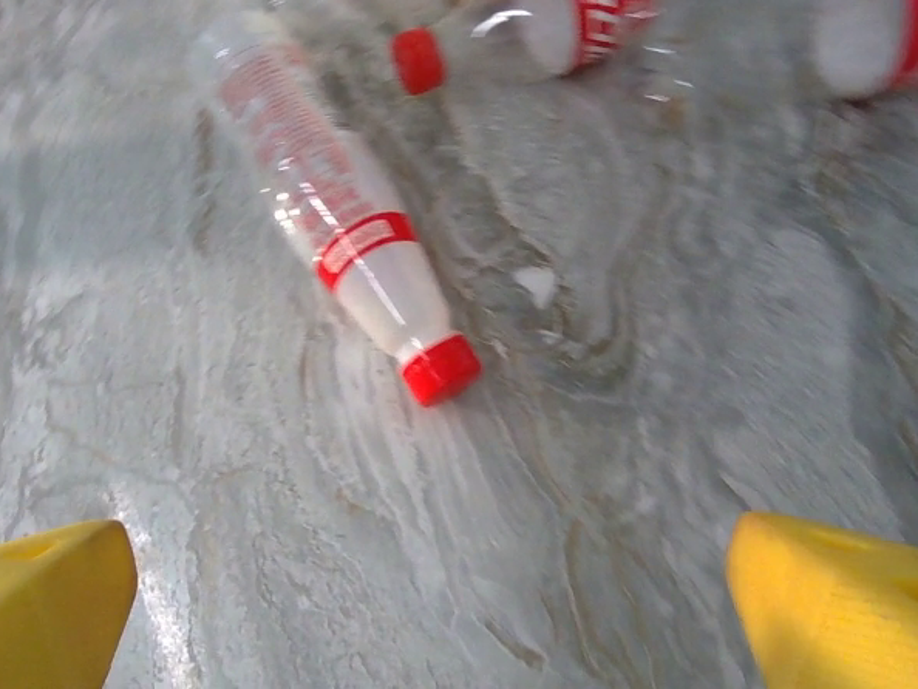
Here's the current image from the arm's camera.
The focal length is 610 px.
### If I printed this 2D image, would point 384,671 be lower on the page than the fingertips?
Yes.

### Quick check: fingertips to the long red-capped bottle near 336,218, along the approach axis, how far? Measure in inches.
6.6in.

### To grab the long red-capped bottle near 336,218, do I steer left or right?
Left.

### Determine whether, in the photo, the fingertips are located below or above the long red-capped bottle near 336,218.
Below.

